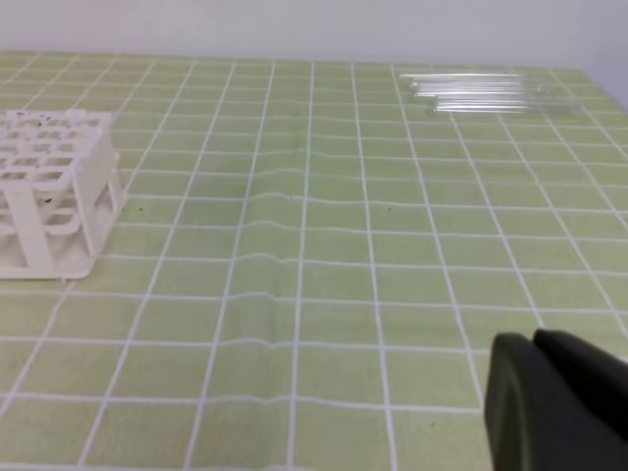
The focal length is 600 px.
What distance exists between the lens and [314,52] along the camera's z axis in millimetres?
741

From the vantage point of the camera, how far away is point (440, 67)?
0.727m

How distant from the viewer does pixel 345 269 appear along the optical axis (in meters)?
0.387

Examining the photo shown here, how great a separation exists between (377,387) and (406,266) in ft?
0.357

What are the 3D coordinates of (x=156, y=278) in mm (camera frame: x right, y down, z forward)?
(-93, 17, 376)

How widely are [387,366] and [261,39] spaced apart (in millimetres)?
535

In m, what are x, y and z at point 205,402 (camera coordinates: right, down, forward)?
(-0.048, 0.074, 0.295)

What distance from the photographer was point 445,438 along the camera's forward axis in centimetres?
28.1

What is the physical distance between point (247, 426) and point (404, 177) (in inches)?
10.97

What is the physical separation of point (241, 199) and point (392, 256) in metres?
0.130

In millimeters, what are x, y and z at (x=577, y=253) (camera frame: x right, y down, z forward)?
(185, 1, 408)

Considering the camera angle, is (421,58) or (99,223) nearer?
(99,223)

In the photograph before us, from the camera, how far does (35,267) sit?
37.2 cm

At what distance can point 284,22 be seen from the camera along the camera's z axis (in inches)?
28.40

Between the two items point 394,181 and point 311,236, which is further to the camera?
point 394,181

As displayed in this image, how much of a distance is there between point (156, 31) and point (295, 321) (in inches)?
20.68

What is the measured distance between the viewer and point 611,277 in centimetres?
38.7

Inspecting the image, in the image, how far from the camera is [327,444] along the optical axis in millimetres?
277

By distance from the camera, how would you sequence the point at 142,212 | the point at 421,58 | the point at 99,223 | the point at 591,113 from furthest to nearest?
the point at 421,58 → the point at 591,113 → the point at 142,212 → the point at 99,223

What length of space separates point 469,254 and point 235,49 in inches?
18.31

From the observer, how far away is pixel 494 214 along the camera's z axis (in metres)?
0.448

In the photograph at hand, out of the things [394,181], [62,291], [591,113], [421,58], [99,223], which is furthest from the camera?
[421,58]
